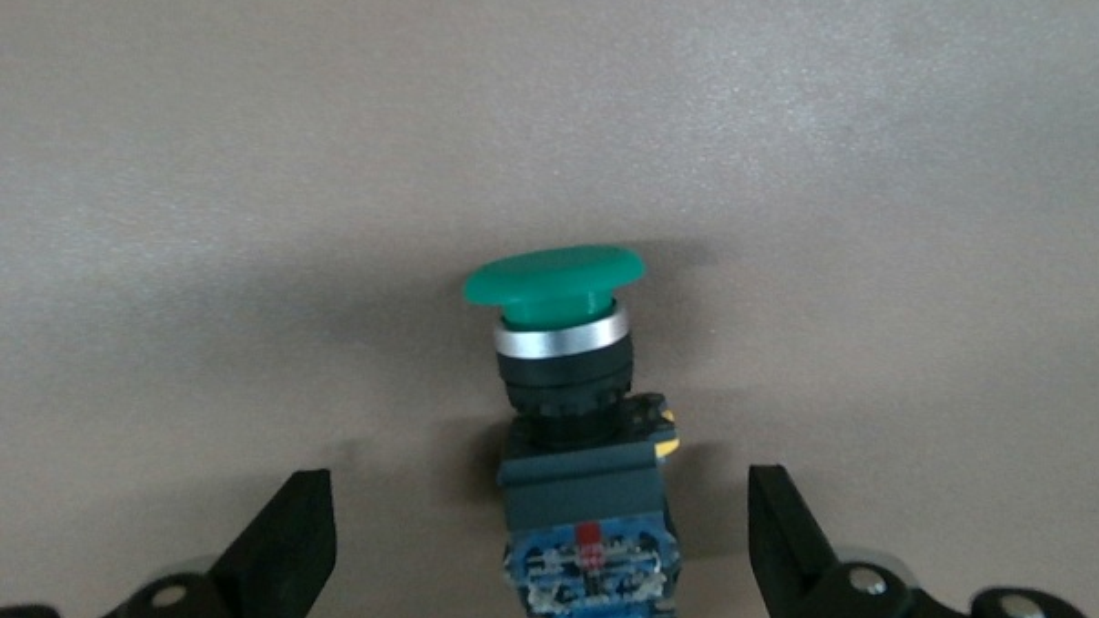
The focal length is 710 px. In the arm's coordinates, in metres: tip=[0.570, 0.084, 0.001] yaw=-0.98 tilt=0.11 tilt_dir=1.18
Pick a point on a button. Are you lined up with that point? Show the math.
Button: at (569, 405)
Spot straight below the gripper: (541, 480)
Error right in the image ≈ 0.009 m
Error up in the image ≈ 0.024 m
Image right, in the arm's axes = (cos(yaw), sin(yaw)) = (cos(-0.98), sin(-0.98)) = (0.557, -0.830)
Image up, in the arm's axes = (-sin(yaw), cos(yaw)) = (0.830, 0.557)
Move = error right * image right + error up * image up = 0.009 * (0.557, -0.830) + 0.024 * (0.830, 0.557) = (0.025, 0.006) m
New position = tip + move = (0.570, 0.084) + (0.025, 0.006) = (0.595, 0.090) m
Length of the move = sqrt(0.025^2 + 0.006^2) = 0.026 m
Lined up (within 0.02 m)? 0.026 >= 0.02, so no
